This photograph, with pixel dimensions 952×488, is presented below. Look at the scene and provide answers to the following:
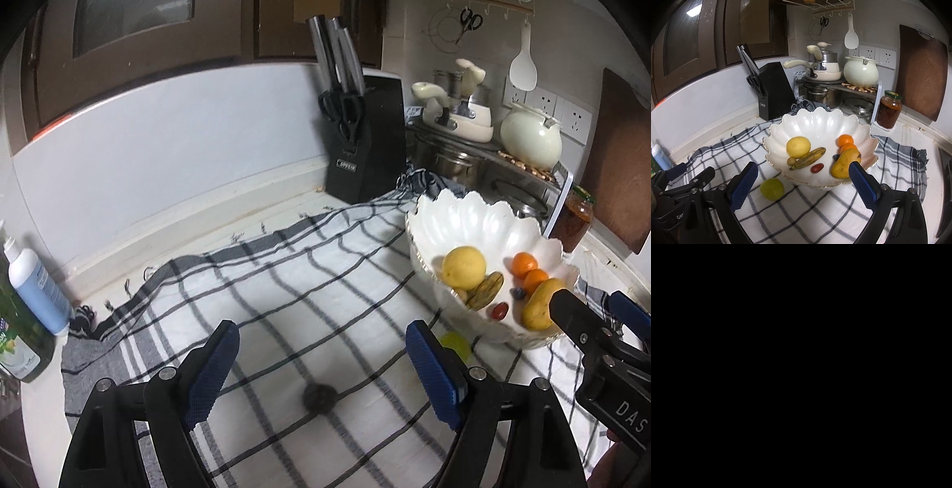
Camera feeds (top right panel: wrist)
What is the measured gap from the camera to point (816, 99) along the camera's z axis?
20.30 inches

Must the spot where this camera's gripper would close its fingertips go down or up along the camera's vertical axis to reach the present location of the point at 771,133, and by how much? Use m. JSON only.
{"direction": "up", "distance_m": 0.026}

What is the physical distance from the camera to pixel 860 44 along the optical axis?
1.354ft

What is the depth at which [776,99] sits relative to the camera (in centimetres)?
44.0

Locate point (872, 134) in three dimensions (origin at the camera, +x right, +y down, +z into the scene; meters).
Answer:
(0.256, 0.020, 0.375)

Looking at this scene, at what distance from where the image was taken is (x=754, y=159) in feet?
1.000

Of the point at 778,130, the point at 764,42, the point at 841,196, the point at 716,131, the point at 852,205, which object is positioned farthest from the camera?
the point at 764,42

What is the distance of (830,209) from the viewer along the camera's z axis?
0.187 meters

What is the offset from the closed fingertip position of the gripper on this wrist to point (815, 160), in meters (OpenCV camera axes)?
(0.028, 0.040, 0.140)

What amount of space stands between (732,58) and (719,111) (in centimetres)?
24.4

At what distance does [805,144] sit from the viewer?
276 mm

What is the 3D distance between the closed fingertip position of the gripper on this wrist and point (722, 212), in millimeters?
101

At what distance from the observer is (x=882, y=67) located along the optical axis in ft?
1.316

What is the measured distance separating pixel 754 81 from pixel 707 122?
0.262m

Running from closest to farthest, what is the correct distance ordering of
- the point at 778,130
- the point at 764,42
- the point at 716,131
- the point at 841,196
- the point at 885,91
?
the point at 841,196
the point at 778,130
the point at 885,91
the point at 716,131
the point at 764,42

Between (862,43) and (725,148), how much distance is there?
752mm

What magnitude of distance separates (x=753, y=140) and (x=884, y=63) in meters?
0.648

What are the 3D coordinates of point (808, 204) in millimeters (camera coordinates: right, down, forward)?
(10, 154, 198)

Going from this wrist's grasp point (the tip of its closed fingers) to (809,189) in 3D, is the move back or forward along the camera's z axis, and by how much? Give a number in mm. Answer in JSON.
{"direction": "forward", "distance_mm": 100}

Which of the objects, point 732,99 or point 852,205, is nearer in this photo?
point 852,205

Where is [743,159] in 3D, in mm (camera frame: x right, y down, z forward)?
(-175, 90, 301)

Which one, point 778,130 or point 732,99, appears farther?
point 732,99

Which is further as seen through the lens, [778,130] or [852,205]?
[778,130]

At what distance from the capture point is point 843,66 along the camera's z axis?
54.0 cm

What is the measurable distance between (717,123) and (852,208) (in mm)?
536

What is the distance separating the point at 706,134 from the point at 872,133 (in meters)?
0.653

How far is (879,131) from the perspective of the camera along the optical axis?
1.266 feet
